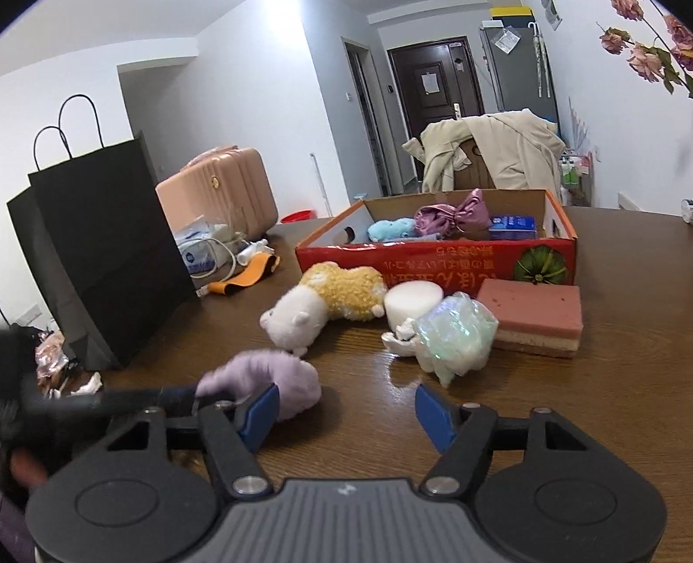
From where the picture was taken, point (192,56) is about 268.0cm away.
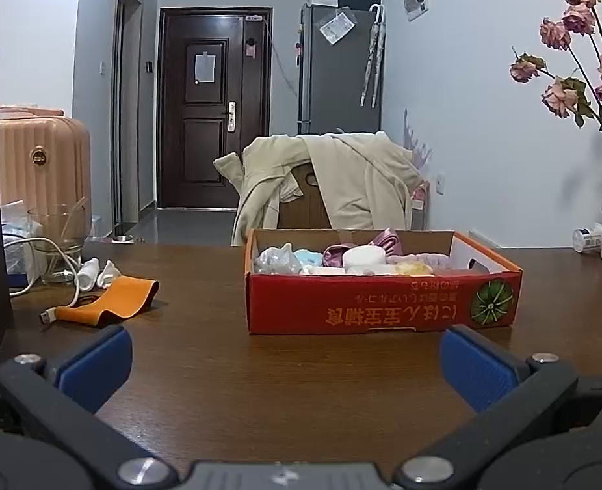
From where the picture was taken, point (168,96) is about 468.8cm away.
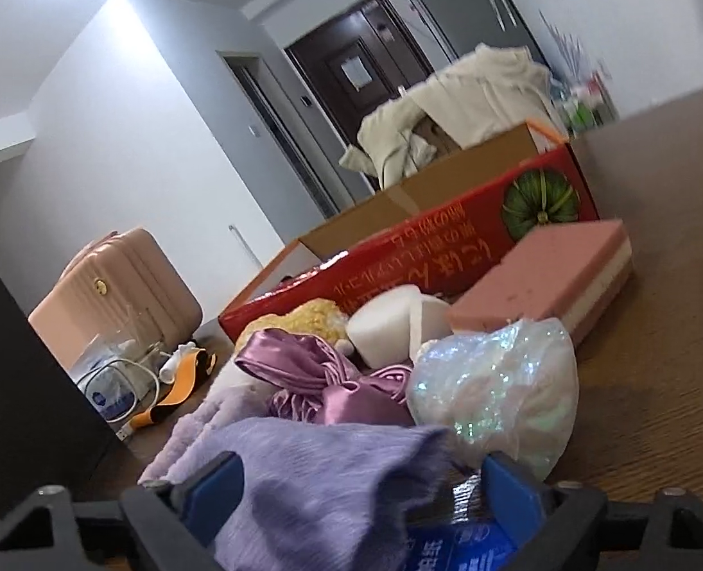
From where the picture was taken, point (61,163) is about 308.7cm away.
